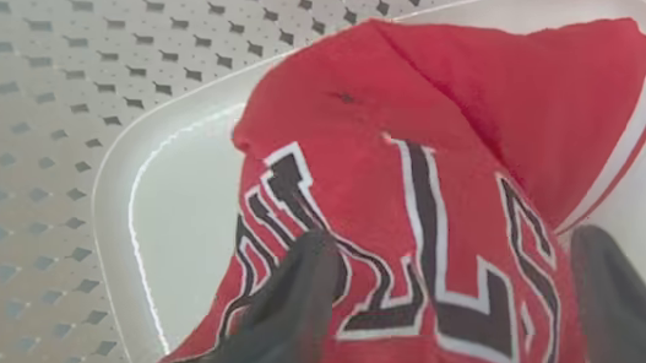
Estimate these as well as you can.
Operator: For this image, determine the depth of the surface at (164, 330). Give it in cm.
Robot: 27 centimeters.
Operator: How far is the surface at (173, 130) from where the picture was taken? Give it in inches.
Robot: 11 inches.
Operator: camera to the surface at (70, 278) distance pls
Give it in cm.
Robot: 24 centimeters.
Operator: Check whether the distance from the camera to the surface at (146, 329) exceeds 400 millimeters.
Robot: Nope.
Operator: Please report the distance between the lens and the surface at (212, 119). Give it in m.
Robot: 0.27 meters.
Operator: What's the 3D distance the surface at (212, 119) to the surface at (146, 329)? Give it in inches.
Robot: 4 inches.
